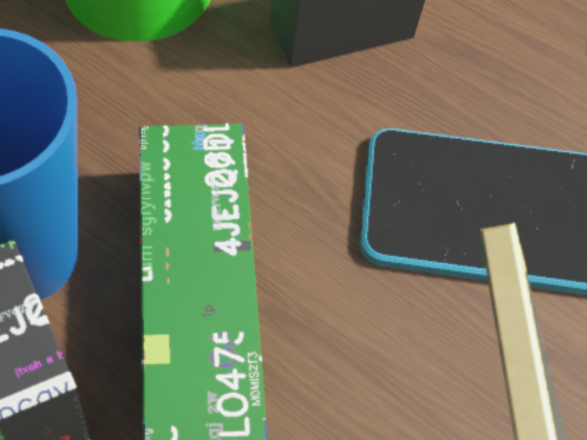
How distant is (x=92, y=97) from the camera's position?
1.539 feet

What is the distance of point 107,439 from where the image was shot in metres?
0.385

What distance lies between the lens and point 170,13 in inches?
18.85

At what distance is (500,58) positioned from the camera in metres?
0.503
